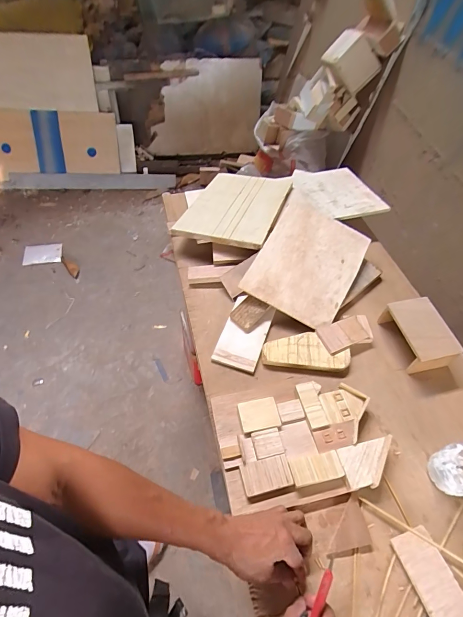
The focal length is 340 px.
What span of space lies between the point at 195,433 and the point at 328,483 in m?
0.888

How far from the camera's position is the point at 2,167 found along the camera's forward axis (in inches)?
78.61

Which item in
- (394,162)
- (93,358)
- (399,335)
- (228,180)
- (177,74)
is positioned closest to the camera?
(399,335)

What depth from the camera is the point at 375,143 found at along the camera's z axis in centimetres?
130.5

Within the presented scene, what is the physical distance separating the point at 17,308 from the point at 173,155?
1392 millimetres

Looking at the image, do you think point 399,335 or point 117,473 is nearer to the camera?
point 117,473

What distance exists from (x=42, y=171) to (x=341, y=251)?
199.5 cm

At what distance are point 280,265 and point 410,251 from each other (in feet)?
1.847

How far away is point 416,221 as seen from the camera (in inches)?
41.54

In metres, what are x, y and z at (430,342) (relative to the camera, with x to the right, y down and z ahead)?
(0.369, 0.063, 0.623)

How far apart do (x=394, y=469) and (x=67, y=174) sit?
2.240 meters

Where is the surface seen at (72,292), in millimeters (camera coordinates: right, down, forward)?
(-787, -80, 1667)

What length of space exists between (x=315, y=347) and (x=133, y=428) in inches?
37.65

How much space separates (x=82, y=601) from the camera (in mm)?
264

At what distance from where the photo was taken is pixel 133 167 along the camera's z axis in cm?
211.4

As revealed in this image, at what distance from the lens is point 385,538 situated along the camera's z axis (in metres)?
0.495

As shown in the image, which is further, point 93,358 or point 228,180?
point 93,358

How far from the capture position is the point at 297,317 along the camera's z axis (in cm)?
70.3

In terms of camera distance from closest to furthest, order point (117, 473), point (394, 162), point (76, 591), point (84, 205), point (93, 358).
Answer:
point (76, 591)
point (117, 473)
point (394, 162)
point (93, 358)
point (84, 205)

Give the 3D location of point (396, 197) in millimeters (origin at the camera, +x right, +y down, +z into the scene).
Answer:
(565, -381, 1153)

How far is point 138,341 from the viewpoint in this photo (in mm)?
1569

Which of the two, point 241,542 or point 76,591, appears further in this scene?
point 241,542

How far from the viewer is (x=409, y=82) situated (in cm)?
111.0
